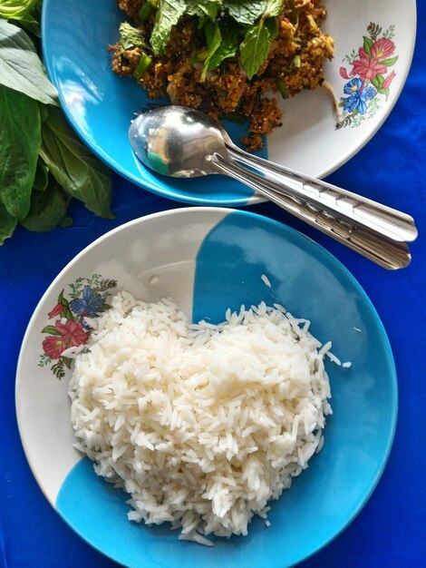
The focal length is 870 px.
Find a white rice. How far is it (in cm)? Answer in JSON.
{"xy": [198, 410], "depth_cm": 53.0}
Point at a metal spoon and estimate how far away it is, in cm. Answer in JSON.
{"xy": [278, 185], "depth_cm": 54.4}
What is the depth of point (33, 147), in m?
0.55
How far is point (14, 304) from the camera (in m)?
0.59
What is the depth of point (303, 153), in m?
0.57
